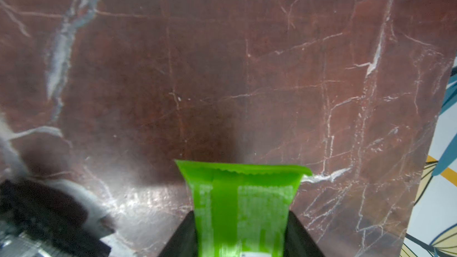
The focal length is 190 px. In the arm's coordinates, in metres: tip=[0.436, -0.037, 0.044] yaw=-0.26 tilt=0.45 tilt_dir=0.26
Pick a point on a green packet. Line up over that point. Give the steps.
Green packet: at (243, 196)
Spot straight below the gripper: (241, 220)
Gap right in the picture ≈ -0.005 m
Gap up in the picture ≈ 0.023 m
Picture right, in the arm's axes = (cos(yaw), sin(yaw)) = (cos(-0.26), sin(-0.26)) = (0.966, -0.257)
Picture up, in the arm's axes = (-sin(yaw), cos(yaw)) = (0.257, 0.966)
Move = gap right · picture right + gap up · picture up = -0.005 · (0.966, -0.257) + 0.023 · (0.257, 0.966) = (0.001, 0.024) m
Goal = tip + move = (0.436, -0.037) + (0.001, 0.024) = (0.437, -0.013) m
Distance to move = √(0.001² + 0.024²) = 0.024 m
Already lined up (within 0.02 m)? 0.024 ≥ 0.02, so no
